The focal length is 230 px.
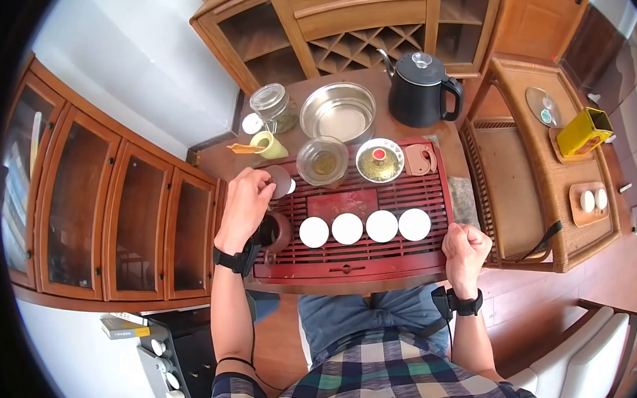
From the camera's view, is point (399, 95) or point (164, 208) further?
point (164, 208)

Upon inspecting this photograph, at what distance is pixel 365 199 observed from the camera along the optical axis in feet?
1.404

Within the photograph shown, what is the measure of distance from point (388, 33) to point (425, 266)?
1153 millimetres

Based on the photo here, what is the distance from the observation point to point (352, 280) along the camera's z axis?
1.307ft

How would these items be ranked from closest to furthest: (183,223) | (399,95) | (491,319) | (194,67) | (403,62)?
(403,62), (399,95), (491,319), (194,67), (183,223)

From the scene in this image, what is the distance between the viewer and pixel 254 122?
58.9 cm

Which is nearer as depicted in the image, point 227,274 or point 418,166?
point 227,274

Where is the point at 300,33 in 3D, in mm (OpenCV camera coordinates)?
(-101, -726, 799)

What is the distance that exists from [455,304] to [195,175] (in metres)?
1.227

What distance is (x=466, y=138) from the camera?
0.855 meters

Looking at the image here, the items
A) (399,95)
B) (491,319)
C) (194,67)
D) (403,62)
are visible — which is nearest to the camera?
(403,62)

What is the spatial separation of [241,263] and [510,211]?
0.991 metres

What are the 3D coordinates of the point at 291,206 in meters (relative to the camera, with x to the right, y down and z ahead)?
(-0.056, 0.015, 0.469)

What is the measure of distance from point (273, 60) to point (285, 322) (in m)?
1.612

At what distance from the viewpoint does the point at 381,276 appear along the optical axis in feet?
1.261

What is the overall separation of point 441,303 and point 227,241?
14.80 inches

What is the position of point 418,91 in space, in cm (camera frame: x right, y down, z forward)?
(21.0, -23.3, 40.9)

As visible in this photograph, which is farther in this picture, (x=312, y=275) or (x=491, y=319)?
(x=491, y=319)

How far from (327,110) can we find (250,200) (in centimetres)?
31.7

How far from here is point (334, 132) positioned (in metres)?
0.507

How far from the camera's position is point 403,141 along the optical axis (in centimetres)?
42.8

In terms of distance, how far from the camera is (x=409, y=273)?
0.375 meters

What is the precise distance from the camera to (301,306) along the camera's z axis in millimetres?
568
